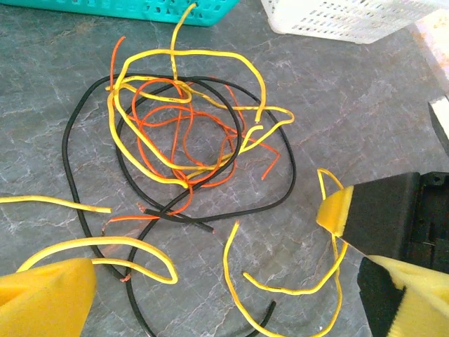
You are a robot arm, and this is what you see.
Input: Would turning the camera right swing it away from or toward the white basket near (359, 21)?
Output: toward
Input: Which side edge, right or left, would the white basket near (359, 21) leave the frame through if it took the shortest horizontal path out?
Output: right
